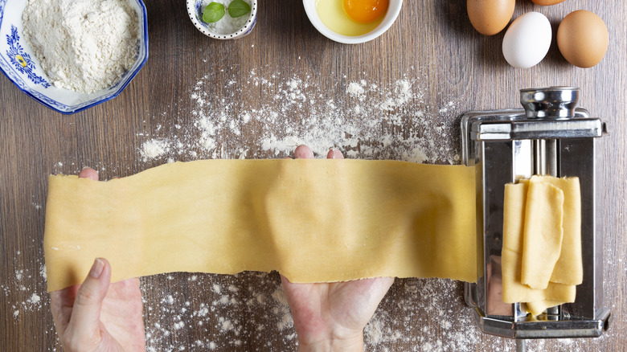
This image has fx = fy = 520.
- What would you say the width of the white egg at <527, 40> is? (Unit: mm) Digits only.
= 46
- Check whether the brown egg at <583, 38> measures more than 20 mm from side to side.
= yes
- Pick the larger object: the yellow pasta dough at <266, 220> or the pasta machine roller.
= yellow pasta dough
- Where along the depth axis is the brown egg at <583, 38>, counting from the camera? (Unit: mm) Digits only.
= 508
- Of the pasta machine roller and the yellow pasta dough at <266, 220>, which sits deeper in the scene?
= yellow pasta dough
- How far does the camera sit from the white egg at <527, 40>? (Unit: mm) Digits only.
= 512
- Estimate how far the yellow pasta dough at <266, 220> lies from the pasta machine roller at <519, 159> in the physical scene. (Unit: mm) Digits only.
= 251
